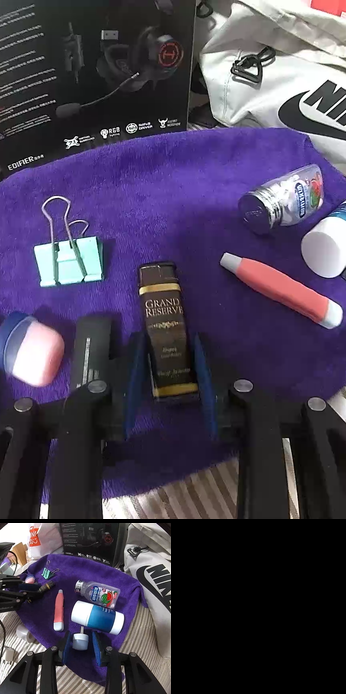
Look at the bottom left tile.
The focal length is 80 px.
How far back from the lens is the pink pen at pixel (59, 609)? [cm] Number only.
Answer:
14.0
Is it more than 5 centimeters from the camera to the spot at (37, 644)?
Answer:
Yes.
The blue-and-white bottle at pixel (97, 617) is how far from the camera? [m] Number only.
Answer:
0.108
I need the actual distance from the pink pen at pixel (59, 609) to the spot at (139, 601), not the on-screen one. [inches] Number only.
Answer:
7.3
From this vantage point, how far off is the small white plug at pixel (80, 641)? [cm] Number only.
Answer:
10.3
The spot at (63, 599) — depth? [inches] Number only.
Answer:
6.5
